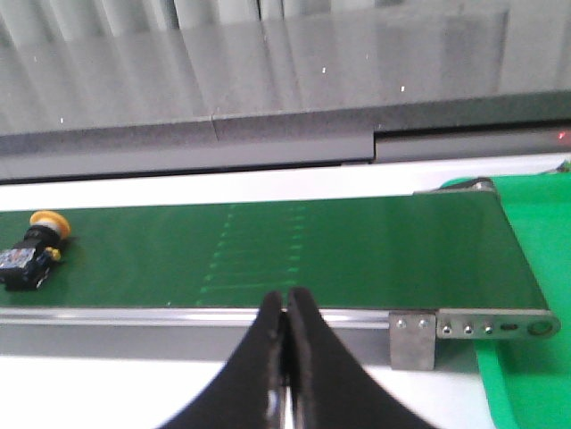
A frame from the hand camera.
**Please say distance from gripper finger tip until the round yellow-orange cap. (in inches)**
15.8 inches

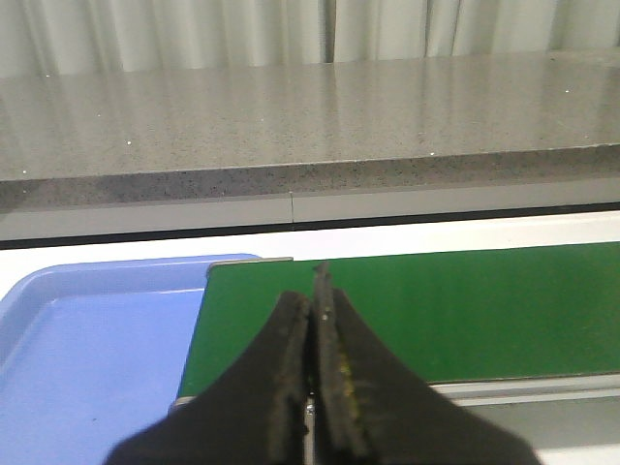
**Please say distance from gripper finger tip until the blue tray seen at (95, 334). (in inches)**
15.9 inches

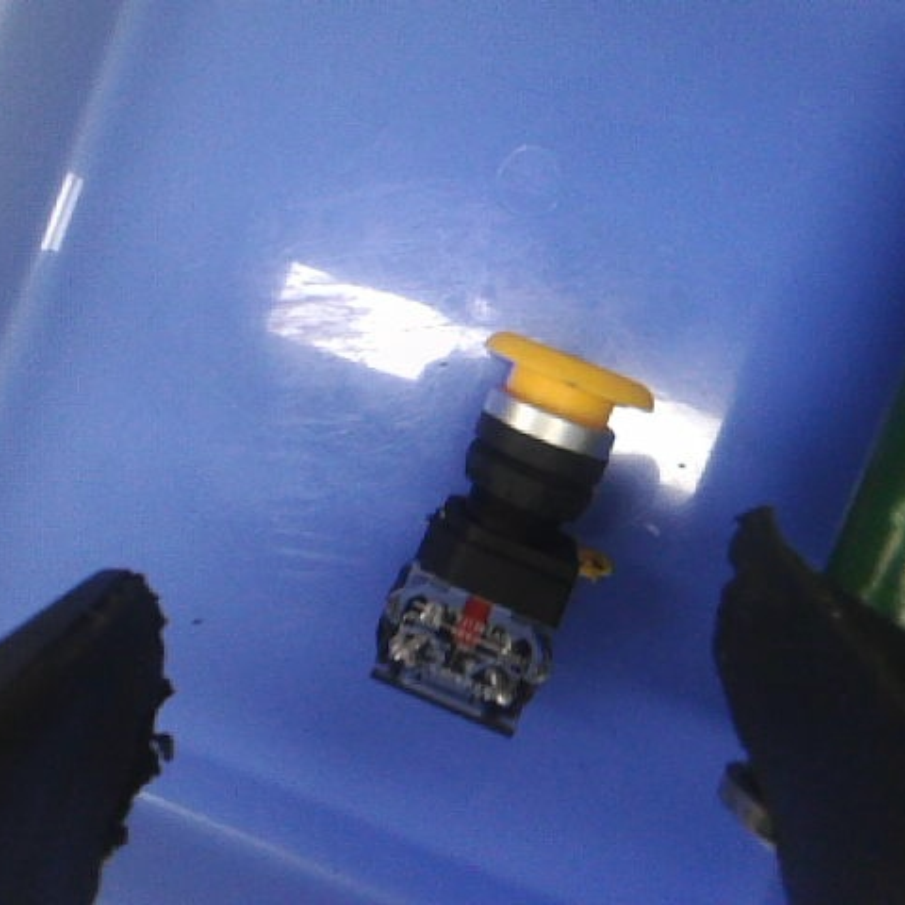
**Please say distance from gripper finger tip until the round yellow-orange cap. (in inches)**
3.3 inches

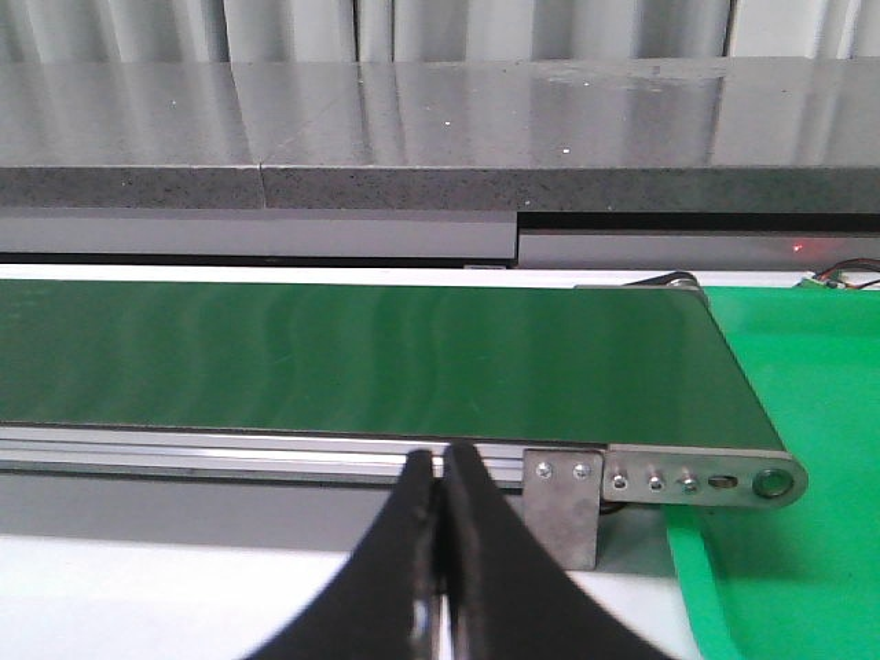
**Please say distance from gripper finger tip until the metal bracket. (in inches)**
6.9 inches

